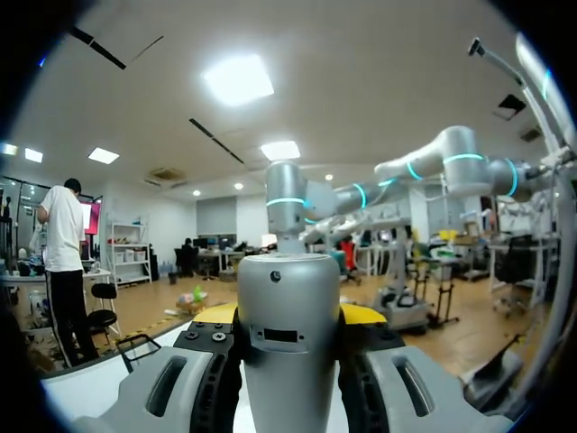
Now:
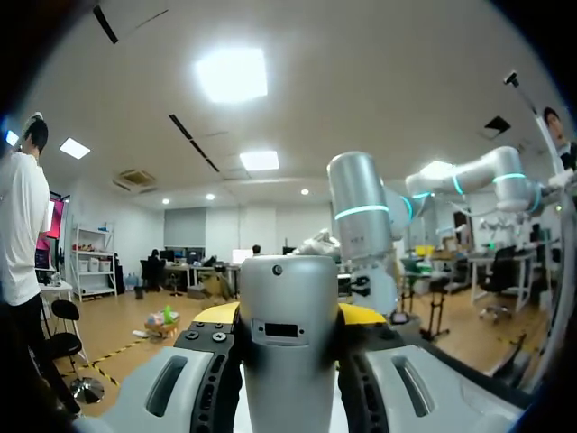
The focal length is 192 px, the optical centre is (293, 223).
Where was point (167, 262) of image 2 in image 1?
[200, 250]
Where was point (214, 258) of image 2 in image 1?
[244, 243]
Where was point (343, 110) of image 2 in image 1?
[349, 98]
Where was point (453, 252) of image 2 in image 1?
[474, 237]
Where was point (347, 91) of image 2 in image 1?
[349, 80]
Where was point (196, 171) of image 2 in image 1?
[222, 164]
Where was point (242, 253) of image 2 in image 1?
[271, 237]
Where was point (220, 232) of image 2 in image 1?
[250, 218]
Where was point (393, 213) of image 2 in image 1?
[315, 202]
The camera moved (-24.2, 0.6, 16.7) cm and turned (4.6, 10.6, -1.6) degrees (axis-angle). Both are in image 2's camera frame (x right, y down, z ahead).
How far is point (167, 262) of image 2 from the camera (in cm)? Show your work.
Same point in image 1: (200, 250)
Lens distortion: too large to triangulate
Depth ≈ 448.4 cm
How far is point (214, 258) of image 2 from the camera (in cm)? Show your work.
Same point in image 1: (244, 243)
Lens distortion: too large to triangulate
Depth ≈ 454.3 cm
